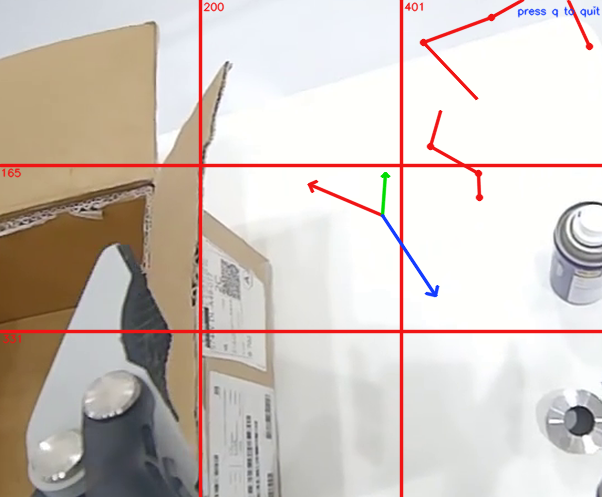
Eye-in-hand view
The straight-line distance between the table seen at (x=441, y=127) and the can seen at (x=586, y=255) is 206mm.
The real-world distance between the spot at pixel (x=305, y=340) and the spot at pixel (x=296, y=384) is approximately 34mm.
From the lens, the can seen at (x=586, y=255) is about 296mm away.
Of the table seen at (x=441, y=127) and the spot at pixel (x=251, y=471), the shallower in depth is the spot at pixel (x=251, y=471).
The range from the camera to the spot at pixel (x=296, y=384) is 440mm.
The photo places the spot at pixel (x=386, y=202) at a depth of 461mm.
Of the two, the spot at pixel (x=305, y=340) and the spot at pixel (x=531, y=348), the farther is the spot at pixel (x=305, y=340).
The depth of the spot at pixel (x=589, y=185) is 392mm.
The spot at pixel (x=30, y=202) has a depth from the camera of 376mm.
